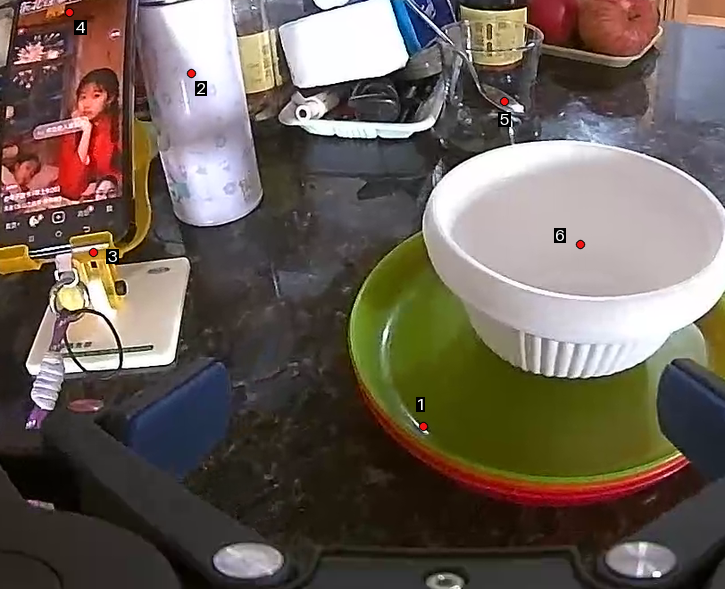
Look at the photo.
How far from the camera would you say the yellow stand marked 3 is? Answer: ~0.295 m
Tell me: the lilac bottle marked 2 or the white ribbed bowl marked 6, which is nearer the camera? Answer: the white ribbed bowl
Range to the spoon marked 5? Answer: ~0.478 m
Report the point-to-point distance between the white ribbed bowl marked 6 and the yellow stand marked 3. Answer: ~0.229 m
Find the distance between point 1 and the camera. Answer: ~0.278 m
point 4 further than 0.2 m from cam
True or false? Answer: true
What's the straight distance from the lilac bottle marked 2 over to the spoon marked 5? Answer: ~0.236 m
